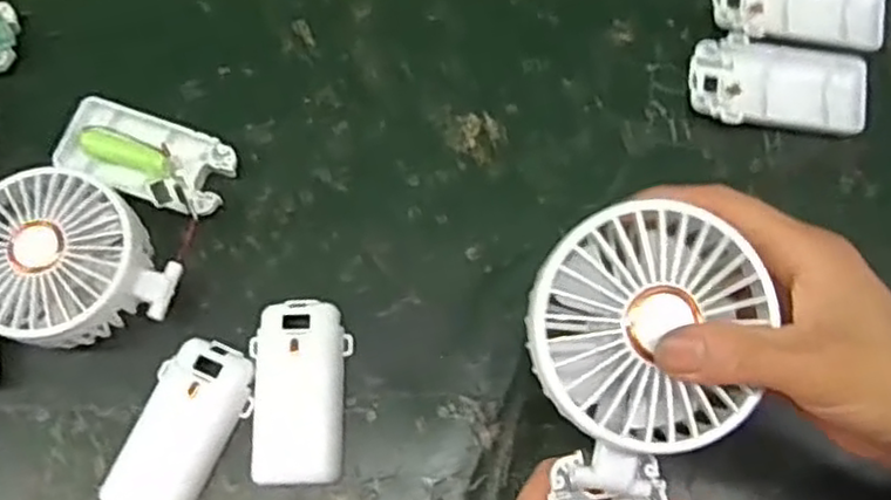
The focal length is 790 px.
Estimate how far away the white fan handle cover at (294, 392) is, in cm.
39.6
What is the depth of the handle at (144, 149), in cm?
42.9
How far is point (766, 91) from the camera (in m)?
0.43
